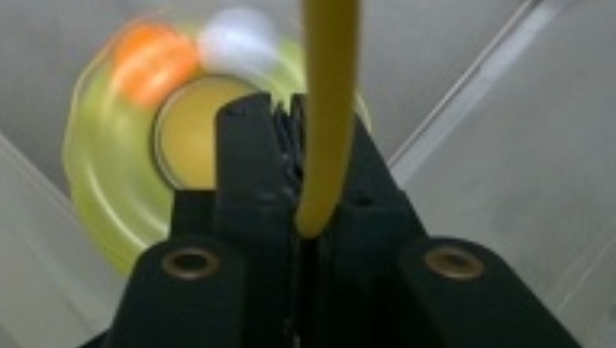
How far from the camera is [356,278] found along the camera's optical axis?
8.4cm

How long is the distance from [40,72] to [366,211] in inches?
10.38

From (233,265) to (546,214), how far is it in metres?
0.151

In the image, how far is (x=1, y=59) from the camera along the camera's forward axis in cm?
30.4

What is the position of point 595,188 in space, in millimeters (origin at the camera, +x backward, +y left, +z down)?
(-197, -75, 3)

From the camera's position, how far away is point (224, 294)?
0.071 m

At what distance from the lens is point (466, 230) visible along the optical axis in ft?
0.795

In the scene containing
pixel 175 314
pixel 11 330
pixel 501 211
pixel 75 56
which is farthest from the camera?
pixel 75 56

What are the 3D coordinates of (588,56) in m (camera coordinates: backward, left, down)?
(-0.270, -0.102, -0.044)

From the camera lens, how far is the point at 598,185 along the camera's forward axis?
197 mm

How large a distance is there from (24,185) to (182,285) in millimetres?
254

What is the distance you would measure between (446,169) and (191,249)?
236 millimetres

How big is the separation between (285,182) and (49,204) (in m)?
0.241

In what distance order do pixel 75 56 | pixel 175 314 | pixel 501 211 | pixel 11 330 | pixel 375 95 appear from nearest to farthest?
pixel 175 314, pixel 11 330, pixel 501 211, pixel 75 56, pixel 375 95

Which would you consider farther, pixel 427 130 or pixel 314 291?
pixel 427 130

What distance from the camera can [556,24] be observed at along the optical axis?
0.331 m

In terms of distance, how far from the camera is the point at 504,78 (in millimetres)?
334

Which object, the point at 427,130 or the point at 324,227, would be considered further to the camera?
the point at 427,130

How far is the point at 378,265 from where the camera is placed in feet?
0.277

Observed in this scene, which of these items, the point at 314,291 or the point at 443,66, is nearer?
the point at 314,291

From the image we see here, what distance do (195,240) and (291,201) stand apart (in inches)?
0.55

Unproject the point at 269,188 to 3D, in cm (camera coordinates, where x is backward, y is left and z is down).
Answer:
(-8.9, 0.5, 0.2)

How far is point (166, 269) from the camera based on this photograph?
7.4 cm
